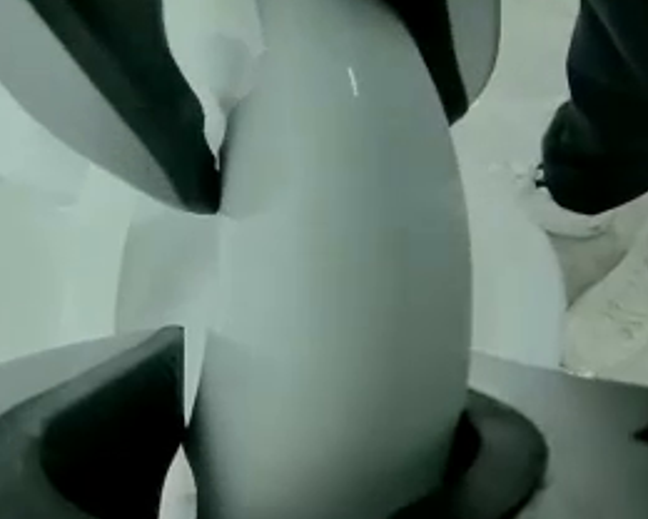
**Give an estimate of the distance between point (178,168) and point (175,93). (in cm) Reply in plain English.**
Best guess: 1.7 centimetres.

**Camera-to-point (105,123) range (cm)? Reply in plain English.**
Its depth is about 6.6 centimetres.

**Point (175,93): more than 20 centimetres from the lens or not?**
No

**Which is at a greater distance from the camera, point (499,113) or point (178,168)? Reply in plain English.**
Point (499,113) is farther.

